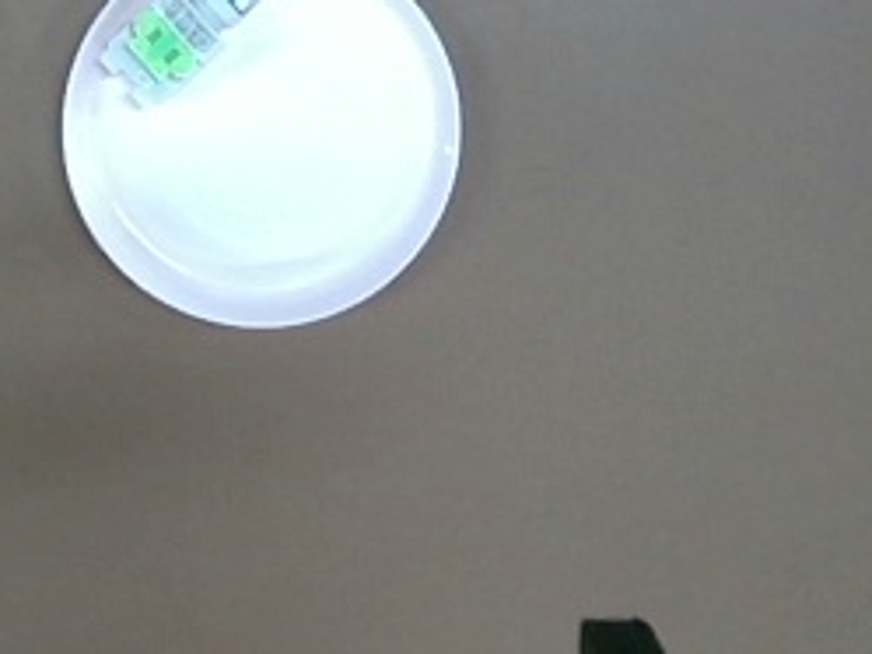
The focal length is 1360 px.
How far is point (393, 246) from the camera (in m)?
0.64
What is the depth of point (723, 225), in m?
0.65
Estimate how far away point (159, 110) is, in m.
0.64
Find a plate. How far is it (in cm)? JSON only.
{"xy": [257, 201], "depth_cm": 64.4}
